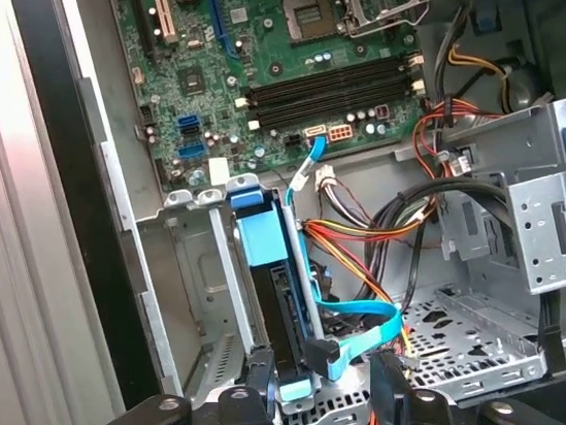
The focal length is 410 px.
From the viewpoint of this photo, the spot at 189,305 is 36.0 cm away.
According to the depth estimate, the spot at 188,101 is 34.9 cm from the camera.
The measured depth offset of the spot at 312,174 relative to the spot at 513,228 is 15.0 cm.
